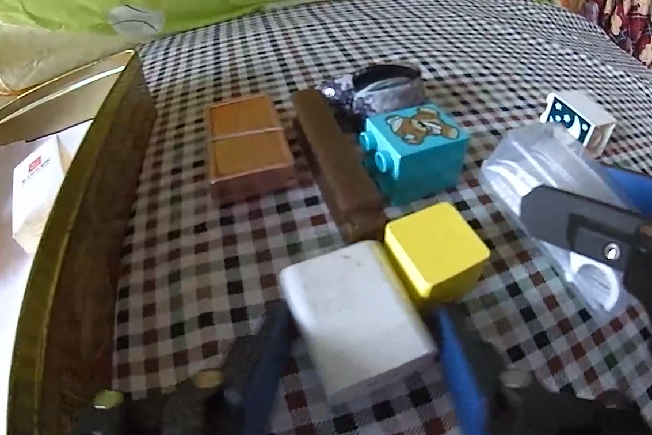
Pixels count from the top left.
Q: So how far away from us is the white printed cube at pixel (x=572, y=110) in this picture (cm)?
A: 18.1 centimeters
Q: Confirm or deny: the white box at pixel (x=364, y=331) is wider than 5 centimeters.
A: nope
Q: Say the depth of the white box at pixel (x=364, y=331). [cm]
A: 10.3 centimeters
